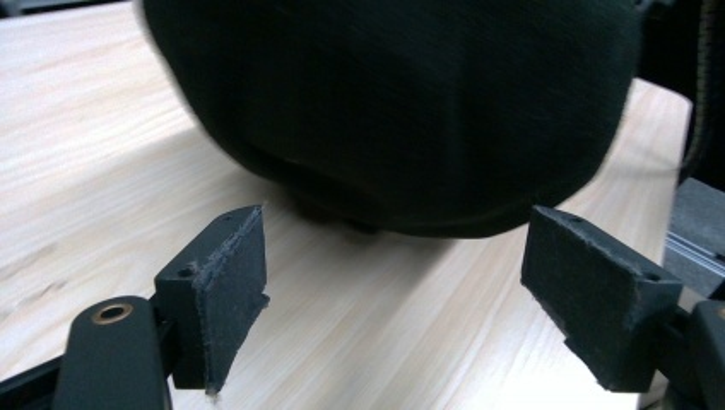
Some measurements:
The distance from the camera to the spot at (x=354, y=294) exceeds that to the bag at (x=394, y=103) by 8.8 cm.
